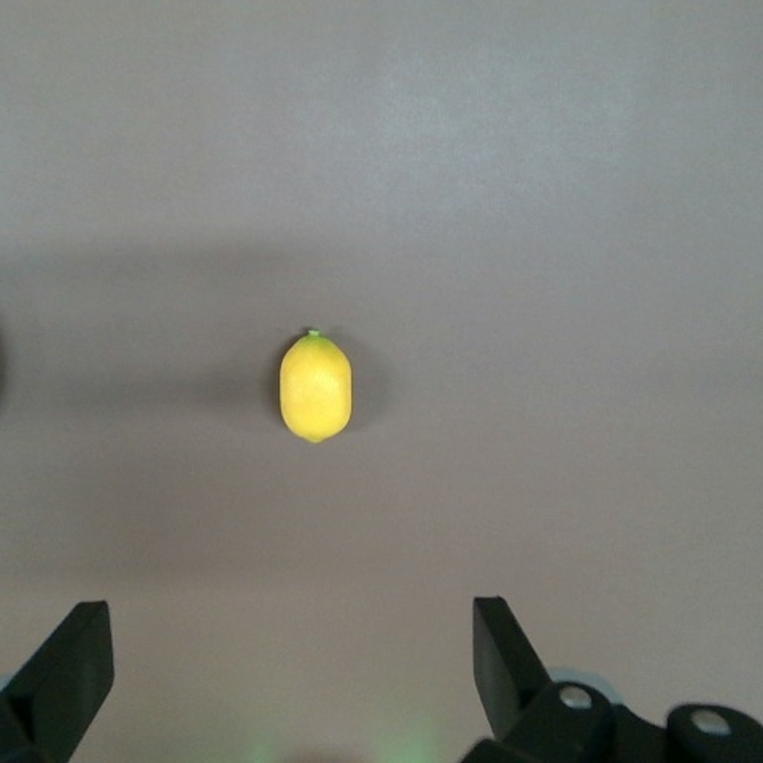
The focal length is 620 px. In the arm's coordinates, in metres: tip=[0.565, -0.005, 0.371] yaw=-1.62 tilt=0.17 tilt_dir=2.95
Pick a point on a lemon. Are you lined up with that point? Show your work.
Lemon: at (315, 366)
Where the gripper would land: (328, 328)
Gap right in the image ≈ -0.010 m
Gap up in the image ≈ -0.021 m
Image right, in the arm's axes = (cos(yaw), sin(yaw)) = (cos(-1.62), sin(-1.62)) = (-0.049, -0.999)
Image up, in the arm's axes = (-sin(yaw), cos(yaw)) = (0.999, -0.049)
Move = gap right × image right + gap up × image up = -0.010 × (-0.049, -0.999) + (-0.021) × (0.999, -0.049) = (-0.020, 0.011) m
New position = tip + move = (0.565, -0.005) + (-0.020, 0.011) = (0.545, 0.006) m
Length of the move = √((-0.020)² + 0.011²) = 0.023 m
Lined up (within 0.02 m)? 0.023 ≥ 0.02, so no
